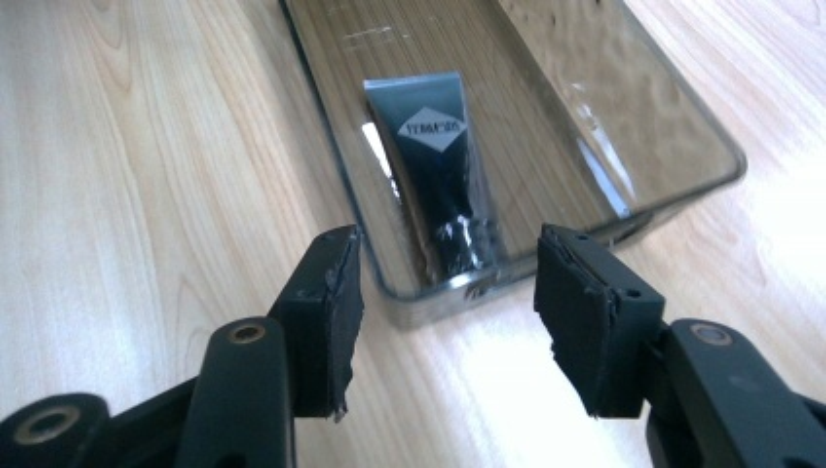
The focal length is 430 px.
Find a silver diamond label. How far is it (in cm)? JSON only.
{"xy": [431, 127], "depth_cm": 23.3}
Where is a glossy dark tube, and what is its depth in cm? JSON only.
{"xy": [417, 102], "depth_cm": 24.6}
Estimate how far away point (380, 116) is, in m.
0.24
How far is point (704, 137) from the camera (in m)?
0.18
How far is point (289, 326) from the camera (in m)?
0.07
